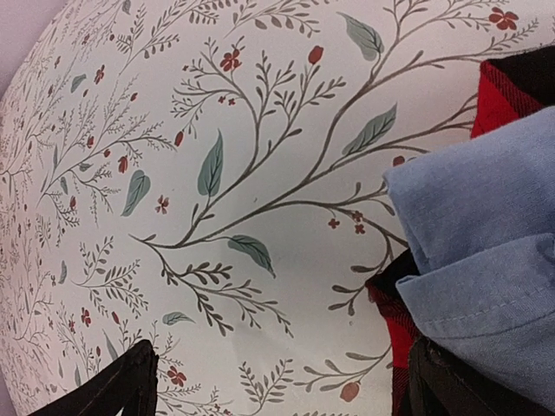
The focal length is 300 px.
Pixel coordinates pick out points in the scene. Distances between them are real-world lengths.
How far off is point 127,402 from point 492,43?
0.195 meters

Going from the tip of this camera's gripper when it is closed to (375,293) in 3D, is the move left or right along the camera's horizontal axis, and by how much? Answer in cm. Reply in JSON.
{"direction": "right", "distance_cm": 3.5}

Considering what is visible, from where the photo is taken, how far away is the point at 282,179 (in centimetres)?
12.7

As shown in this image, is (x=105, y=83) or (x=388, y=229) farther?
(x=105, y=83)

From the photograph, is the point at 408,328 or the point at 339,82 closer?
the point at 408,328

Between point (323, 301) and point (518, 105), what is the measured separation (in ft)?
0.349

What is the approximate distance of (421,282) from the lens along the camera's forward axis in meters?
0.073

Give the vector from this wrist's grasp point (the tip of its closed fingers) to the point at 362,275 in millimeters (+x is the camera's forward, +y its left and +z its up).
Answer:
(18, -31, 25)

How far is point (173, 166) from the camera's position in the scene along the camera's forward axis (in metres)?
0.154

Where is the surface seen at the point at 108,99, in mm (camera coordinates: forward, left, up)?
(190, 130, 82)

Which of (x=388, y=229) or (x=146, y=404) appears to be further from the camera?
(x=388, y=229)

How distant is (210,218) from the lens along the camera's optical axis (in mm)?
142

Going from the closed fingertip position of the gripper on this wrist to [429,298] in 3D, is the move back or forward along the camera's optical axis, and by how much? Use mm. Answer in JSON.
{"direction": "back", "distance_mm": 23}

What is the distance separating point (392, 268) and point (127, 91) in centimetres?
19.7

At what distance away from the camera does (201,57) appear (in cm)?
15.2

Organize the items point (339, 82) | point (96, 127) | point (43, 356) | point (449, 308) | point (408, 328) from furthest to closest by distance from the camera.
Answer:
point (43, 356)
point (96, 127)
point (339, 82)
point (408, 328)
point (449, 308)

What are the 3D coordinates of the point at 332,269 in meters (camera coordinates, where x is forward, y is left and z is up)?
(0.116, -0.022, -0.026)

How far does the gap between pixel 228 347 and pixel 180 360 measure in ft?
0.126

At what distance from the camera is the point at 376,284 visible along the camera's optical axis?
0.337 ft

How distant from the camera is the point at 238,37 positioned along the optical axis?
14.2 centimetres

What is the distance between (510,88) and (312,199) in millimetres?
90

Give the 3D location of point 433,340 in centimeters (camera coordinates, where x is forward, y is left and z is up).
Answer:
(7.5, -4.7, -4.1)

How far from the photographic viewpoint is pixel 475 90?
0.094 meters

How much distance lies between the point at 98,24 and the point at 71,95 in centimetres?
7.8

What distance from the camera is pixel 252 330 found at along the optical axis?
0.424ft

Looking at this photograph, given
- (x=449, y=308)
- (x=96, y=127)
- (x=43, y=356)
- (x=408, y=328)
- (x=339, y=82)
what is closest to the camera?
(x=449, y=308)

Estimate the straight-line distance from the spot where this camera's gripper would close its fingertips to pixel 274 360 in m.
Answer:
0.036
